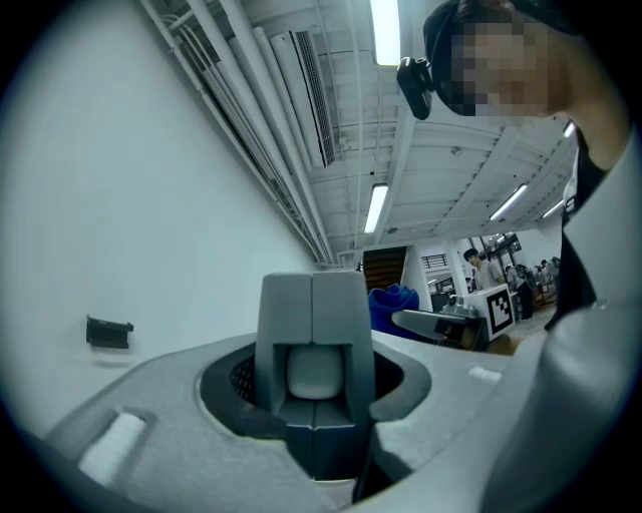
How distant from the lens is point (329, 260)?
4.001 meters

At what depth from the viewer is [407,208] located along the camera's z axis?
266.0cm

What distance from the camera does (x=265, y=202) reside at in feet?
5.699

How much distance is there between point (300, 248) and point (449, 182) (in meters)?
2.968

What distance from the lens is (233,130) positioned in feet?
3.402

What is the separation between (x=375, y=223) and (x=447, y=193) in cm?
157.9

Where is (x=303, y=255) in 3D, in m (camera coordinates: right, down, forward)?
(-0.270, 0.030, 3.046)

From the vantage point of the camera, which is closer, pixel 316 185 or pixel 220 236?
pixel 220 236

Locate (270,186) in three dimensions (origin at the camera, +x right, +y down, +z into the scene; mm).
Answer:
(-548, -802, 1664)

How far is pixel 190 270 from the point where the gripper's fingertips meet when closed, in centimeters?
94.8

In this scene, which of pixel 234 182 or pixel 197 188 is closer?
pixel 197 188

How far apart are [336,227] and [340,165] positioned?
5.060 feet

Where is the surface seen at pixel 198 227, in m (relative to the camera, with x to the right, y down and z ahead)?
(-0.741, -0.167, 0.800)

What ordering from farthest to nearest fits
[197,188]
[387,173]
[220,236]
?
[387,173] > [220,236] > [197,188]

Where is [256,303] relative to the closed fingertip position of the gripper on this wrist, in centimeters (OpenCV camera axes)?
(-56.7, 39.8, 120.4)

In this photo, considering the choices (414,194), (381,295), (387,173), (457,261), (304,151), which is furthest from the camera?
(457,261)

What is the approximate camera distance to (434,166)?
170.1 cm

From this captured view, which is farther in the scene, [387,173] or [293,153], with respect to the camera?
[387,173]

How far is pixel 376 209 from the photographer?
2.114 metres

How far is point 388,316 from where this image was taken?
0.194 metres

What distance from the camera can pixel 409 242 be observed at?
138.52 inches

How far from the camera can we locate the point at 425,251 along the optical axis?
12.424 ft

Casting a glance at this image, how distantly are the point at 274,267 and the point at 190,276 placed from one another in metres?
1.093

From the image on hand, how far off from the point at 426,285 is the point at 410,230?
1.389m

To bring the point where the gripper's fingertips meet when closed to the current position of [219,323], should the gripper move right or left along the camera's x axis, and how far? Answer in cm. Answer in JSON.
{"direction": "left", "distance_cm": 65.1}

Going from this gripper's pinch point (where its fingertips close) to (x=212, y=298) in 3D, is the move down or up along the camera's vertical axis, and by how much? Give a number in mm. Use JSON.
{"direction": "down", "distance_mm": 226}

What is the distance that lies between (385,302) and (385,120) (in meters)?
1.898
